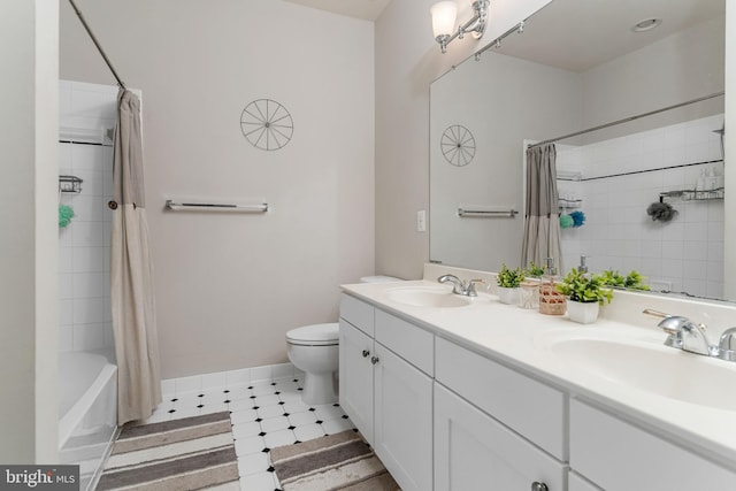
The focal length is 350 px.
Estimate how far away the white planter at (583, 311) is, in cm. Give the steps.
Opposite edges: (566, 311), (599, 311)
Physical span ≈ 10.5 cm
Span in the image = 599 - 566 = 33 px
Distance = focal length · physical span / span in the image = 350 · 10.5 / 33 = 111.4 cm
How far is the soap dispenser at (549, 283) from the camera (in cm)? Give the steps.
Opposite edges: (551, 257), (552, 315)
Physical span ≈ 20.3 cm
Span in the image = √((552 - 551)² + (315 - 257)²) = 58 px
Distance = focal length · physical span / span in the image = 350 · 20.3 / 58 = 122.5 cm
